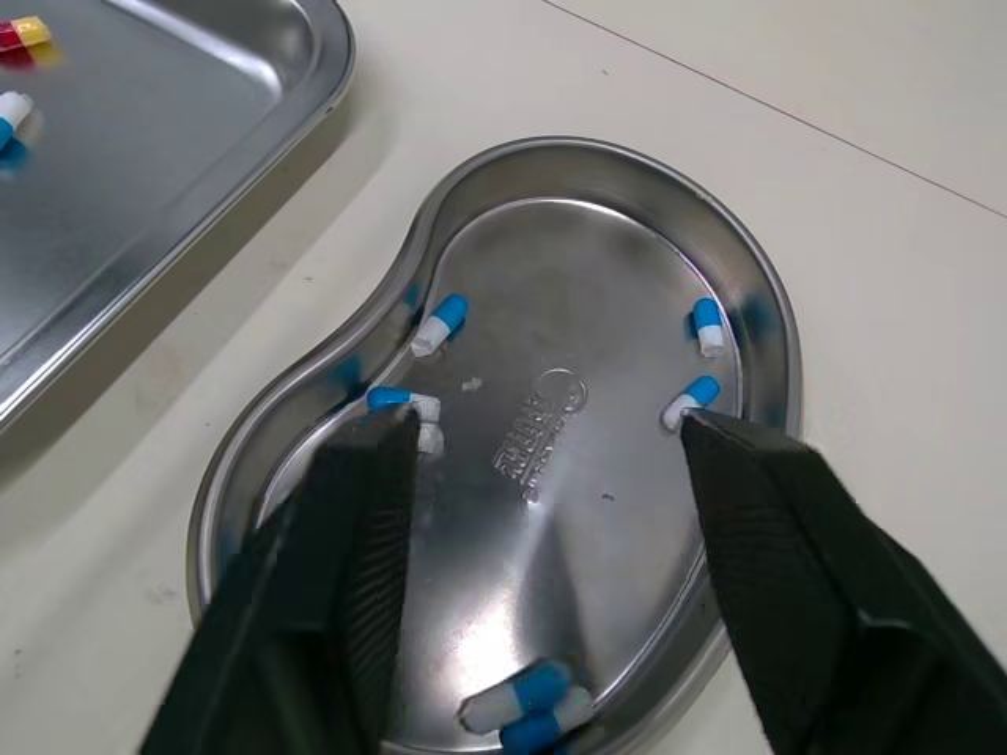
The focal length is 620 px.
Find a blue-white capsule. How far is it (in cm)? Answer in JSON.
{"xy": [540, 685], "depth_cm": 13.6}
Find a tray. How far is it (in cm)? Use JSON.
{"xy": [582, 250], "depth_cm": 19.4}
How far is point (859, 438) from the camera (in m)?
0.180
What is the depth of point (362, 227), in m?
0.188
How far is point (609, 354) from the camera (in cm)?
17.9
